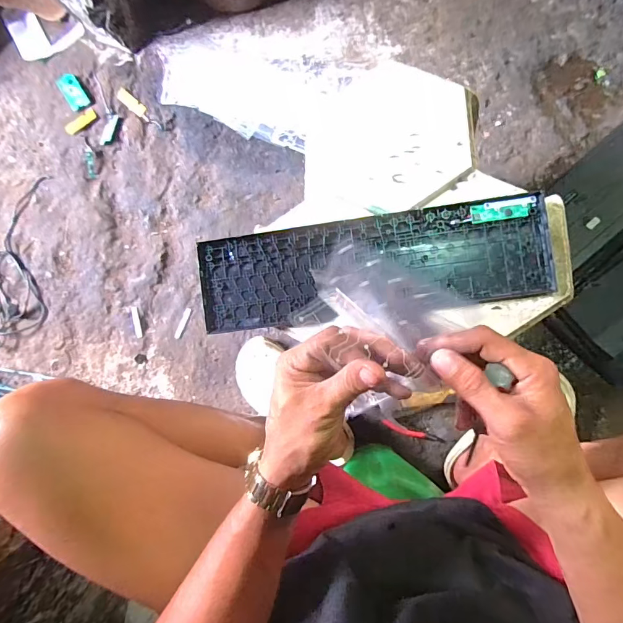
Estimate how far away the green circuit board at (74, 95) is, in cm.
83.9
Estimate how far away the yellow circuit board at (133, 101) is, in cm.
83.6
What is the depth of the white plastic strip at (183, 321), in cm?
77.0
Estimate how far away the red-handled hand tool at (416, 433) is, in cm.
70.7
